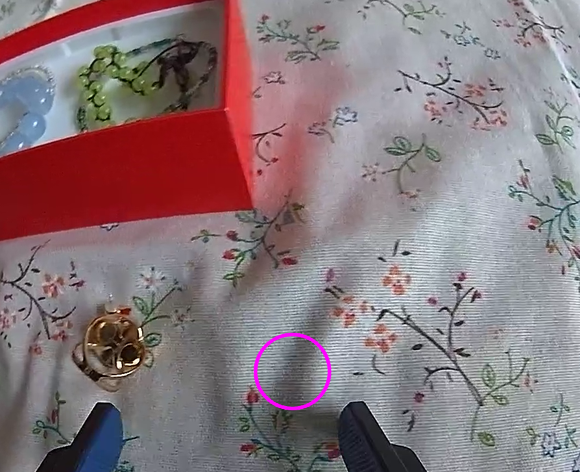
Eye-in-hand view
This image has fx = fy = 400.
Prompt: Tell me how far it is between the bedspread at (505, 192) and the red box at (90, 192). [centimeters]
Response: ~16.0 centimetres

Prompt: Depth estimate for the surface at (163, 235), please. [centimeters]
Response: ~15.1 centimetres

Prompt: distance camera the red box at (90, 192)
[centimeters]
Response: ~13.4 centimetres

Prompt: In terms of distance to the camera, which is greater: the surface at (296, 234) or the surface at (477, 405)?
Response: The surface at (296, 234)

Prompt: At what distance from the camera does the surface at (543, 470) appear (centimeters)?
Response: ~10.0 centimetres

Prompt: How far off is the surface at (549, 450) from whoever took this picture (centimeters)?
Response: ~10.4 centimetres

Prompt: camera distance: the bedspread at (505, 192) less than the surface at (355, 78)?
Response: Yes

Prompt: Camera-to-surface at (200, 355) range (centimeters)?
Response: ~13.0 centimetres

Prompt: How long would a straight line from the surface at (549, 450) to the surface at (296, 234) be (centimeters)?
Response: ~12.2 centimetres

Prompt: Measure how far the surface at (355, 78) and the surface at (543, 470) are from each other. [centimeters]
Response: ~17.8 centimetres

